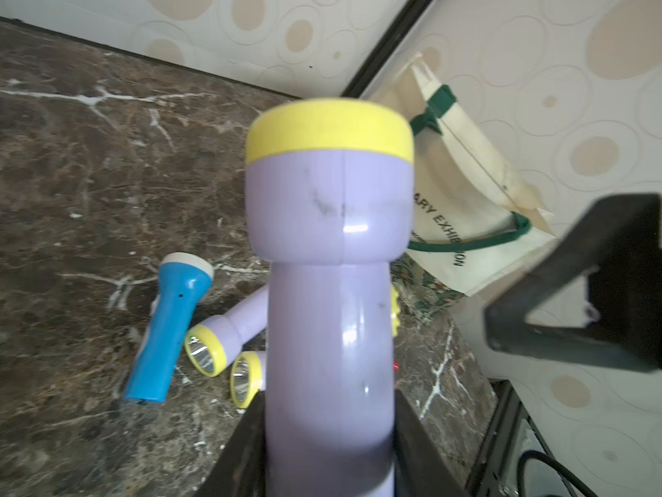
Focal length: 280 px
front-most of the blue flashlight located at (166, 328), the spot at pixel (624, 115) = blue flashlight located at (166, 328)
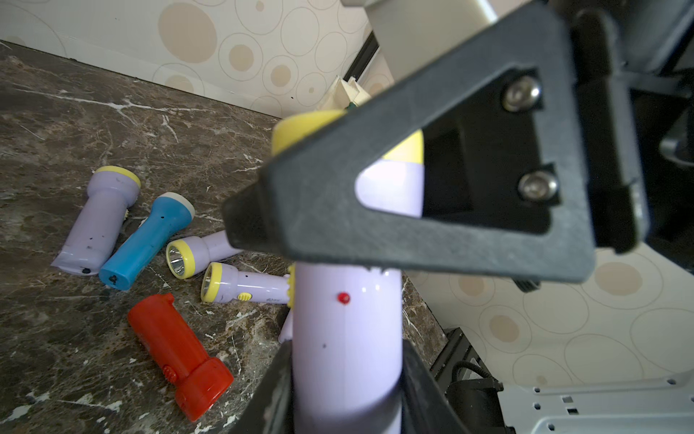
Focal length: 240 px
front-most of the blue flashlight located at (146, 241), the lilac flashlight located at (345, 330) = lilac flashlight
